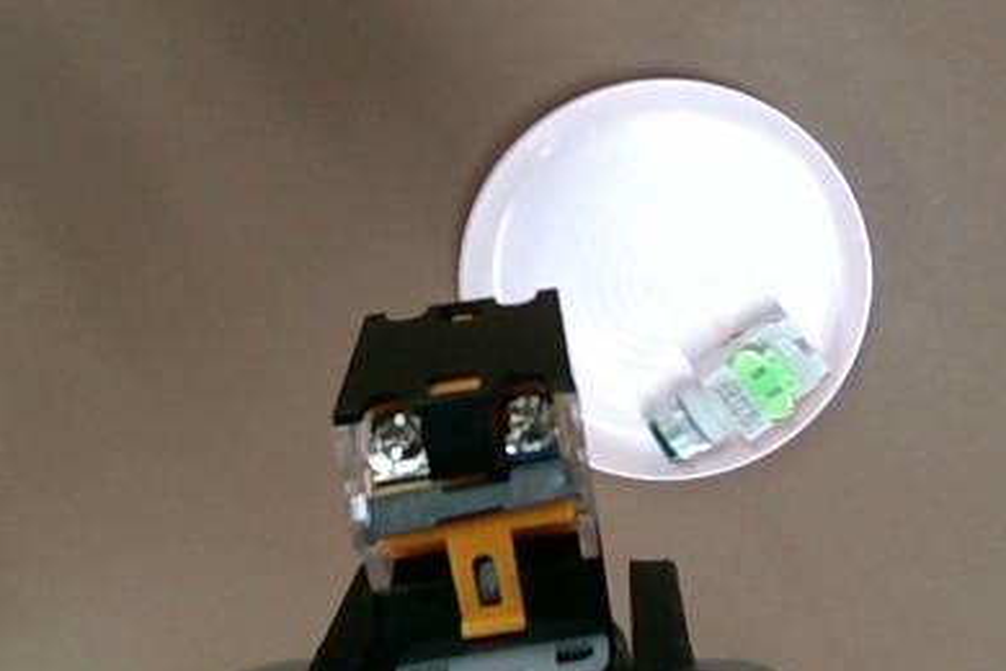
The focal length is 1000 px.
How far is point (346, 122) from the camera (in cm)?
45.7
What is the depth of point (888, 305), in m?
0.46
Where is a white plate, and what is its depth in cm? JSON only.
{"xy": [669, 205], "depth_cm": 45.6}
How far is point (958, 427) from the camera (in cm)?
47.3
